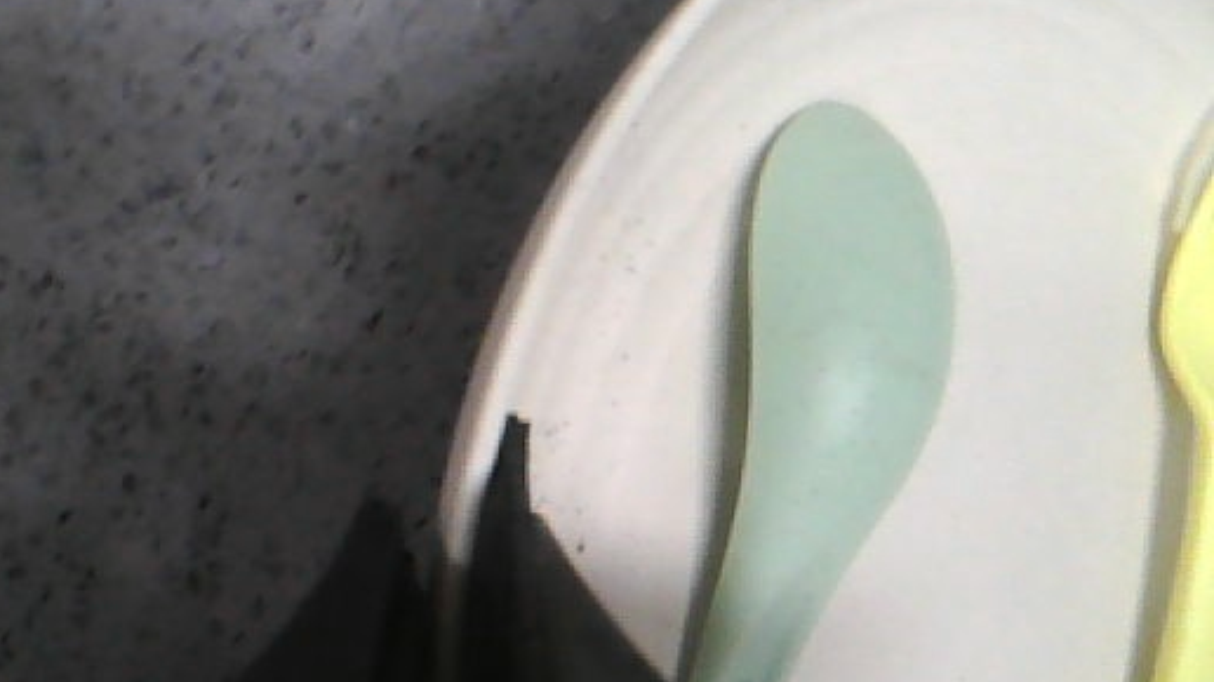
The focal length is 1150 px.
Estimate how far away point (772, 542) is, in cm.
18.6
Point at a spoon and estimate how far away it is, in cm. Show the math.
Position in the image: (850, 271)
Opposite edges: (791, 664), (876, 123)
Size in pixels = sqrt((876 - 791)^2 + (664 - 123)^2) = 548 px
Real size ≈ 9.1 cm
Distance = focal length * real size / size in pixels = 1150 * 9.1 / 548 = 19.1 cm
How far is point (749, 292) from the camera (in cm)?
18.4
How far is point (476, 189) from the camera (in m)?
0.18
